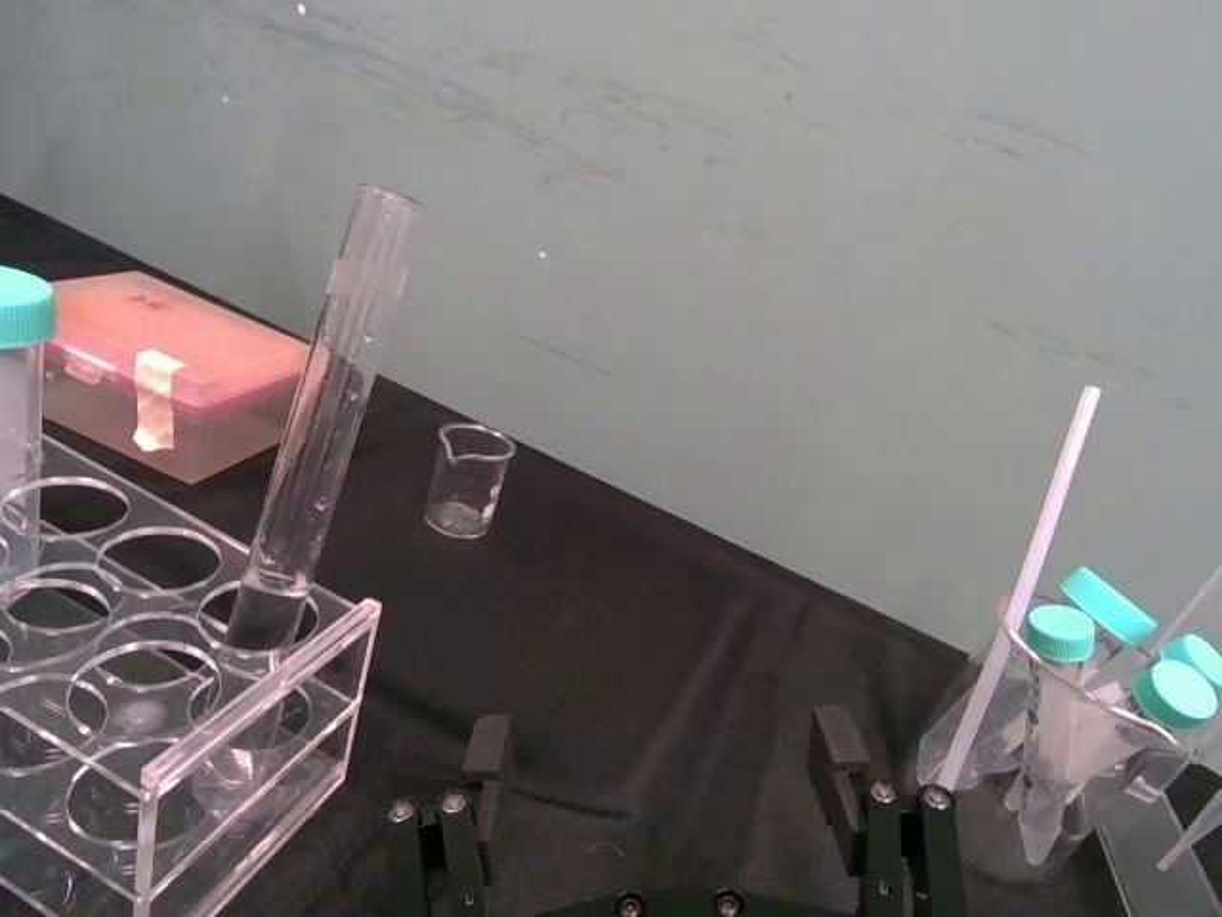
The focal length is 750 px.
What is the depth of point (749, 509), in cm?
77.3
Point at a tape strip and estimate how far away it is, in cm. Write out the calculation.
Location: (155, 367)
Opposite edges: (147, 451), (160, 351)
Size in pixels = √((160 − 147)² + (451 − 351)²) = 101 px
Physical size ≈ 4.9 cm
Distance = focal length × physical size ÷ size in pixels = 750 × 4.9 ÷ 101 = 36.4 cm
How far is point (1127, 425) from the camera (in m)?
0.637
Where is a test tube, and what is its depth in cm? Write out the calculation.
Location: (367, 281)
Opposite edges: (252, 649), (394, 193)
Size in pixels = √((394 − 252)² + (649 − 193)²) = 478 px
Physical size ≈ 12.0 cm
Distance = focal length × physical size ÷ size in pixels = 750 × 12.0 ÷ 478 = 18.8 cm
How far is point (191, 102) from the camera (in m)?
0.833
